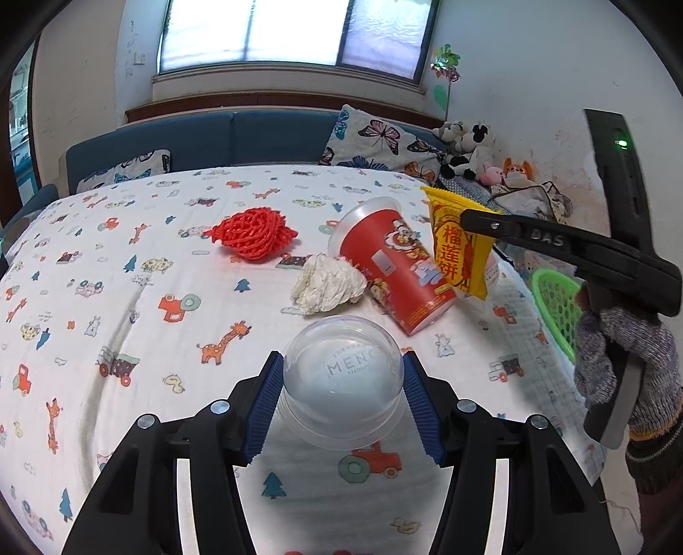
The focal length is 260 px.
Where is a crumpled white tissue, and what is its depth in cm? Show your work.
Position in the image: (327, 284)
Edges: (291, 292), (359, 270)
Apparent size = √((359 - 291)² + (292 - 270)²) = 71 px
Physical size ≈ 6.3 cm
Distance = focal length · physical size / apparent size = 260 · 6.3 / 71 = 23.1 cm
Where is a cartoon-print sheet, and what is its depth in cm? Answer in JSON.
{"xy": [128, 299], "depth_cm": 20.9}
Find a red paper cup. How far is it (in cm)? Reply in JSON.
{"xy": [393, 273], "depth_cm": 21.6}
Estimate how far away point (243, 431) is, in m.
0.067
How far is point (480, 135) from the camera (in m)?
1.038
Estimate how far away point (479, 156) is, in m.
1.086
